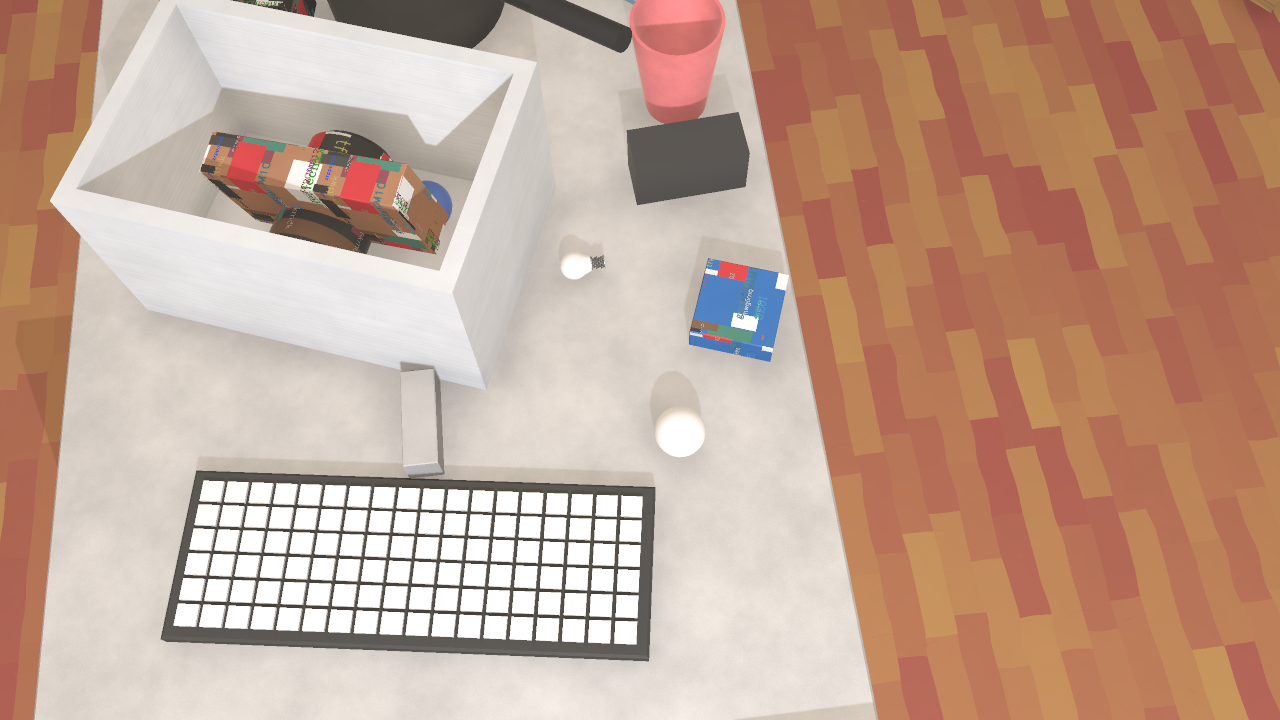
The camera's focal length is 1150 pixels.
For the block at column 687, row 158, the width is 6 cm.
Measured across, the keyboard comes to 13 cm.
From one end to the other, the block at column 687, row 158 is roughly 10 cm.
